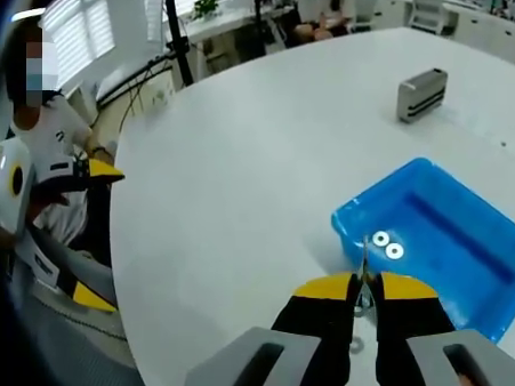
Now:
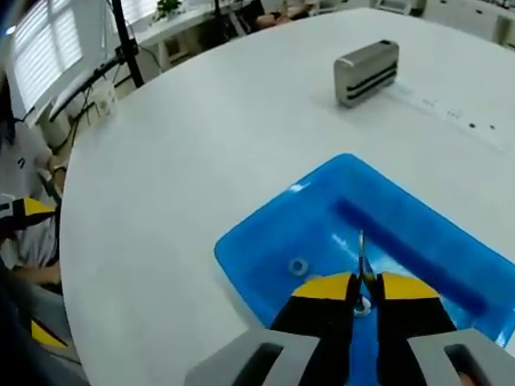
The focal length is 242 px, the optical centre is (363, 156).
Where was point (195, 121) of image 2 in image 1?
[267, 123]
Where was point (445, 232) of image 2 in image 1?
[492, 217]
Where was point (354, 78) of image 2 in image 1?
[414, 99]
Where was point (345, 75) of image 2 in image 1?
[407, 97]
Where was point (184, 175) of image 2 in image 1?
[265, 168]
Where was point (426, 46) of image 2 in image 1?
[465, 71]
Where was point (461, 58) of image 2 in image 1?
[496, 84]
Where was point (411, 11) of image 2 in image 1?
[443, 30]
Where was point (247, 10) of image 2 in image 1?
[285, 18]
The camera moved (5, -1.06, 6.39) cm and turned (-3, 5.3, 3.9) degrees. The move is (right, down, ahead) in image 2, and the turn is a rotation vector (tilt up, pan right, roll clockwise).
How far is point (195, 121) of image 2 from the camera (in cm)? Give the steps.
Same point in image 1: (267, 123)
Lens distortion: too large to triangulate
Depth ≈ 29.3 cm
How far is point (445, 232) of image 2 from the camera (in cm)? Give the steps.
Same point in image 1: (492, 217)
Lens distortion: too large to triangulate
Depth ≈ 14.3 cm
